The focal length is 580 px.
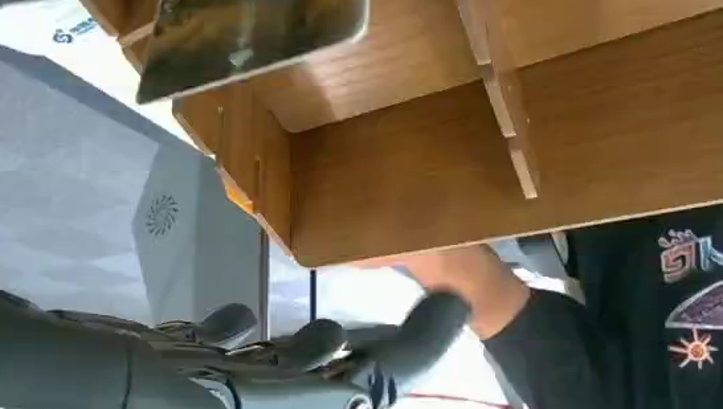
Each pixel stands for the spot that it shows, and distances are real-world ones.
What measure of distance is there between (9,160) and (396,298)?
292.3cm

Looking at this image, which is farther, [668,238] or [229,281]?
[229,281]

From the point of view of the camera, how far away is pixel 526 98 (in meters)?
0.214

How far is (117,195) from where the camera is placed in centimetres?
233.6

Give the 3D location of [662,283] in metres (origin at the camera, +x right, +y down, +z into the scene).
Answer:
(0.385, 0.103, 0.777)

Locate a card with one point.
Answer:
(278, 28)

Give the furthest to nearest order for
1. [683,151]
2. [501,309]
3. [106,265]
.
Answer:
[106,265]
[501,309]
[683,151]

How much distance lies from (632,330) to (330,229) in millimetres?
669

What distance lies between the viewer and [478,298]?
0.683 m

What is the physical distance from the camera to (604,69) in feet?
0.672

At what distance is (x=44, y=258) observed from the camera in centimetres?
312.3

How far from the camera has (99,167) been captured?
206.2cm

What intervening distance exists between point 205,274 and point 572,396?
27.01 inches

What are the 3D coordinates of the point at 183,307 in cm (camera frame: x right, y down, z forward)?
(-34.0, 19.7, 105.8)

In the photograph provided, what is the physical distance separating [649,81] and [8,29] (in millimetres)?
257

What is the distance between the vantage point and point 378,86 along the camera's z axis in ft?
0.770

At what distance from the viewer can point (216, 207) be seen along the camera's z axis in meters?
1.190

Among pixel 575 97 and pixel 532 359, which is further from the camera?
pixel 532 359
